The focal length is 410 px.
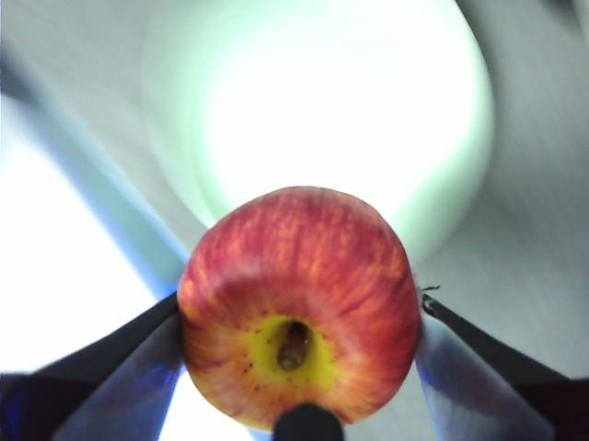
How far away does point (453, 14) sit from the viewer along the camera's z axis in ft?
0.754

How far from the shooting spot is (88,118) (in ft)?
1.076

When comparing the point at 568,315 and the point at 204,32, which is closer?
the point at 568,315

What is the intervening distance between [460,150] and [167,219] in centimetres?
20.9

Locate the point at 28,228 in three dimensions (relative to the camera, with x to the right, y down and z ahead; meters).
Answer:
(-0.228, 0.008, 0.348)

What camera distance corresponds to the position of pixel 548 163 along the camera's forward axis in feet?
0.784

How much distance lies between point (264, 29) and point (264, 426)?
0.244m

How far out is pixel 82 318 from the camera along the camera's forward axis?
0.338 meters

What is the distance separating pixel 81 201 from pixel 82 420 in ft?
0.992

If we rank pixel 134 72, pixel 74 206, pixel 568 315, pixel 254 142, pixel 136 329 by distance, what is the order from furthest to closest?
pixel 74 206 > pixel 134 72 > pixel 254 142 > pixel 568 315 > pixel 136 329

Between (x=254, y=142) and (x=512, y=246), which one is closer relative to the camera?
(x=512, y=246)

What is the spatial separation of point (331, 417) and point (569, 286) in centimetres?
22.8

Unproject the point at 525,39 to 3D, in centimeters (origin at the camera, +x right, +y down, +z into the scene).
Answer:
(12.8, -10.4, 23.9)

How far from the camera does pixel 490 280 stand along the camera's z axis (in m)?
0.250

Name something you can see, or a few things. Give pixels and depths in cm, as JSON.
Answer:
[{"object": "apple", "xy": [300, 309], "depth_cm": 9.9}, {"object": "pale green plate", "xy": [323, 120], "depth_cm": 27.1}]

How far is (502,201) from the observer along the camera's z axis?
0.247 meters

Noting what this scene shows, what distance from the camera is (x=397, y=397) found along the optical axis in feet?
0.879

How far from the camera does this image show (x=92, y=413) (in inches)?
2.98
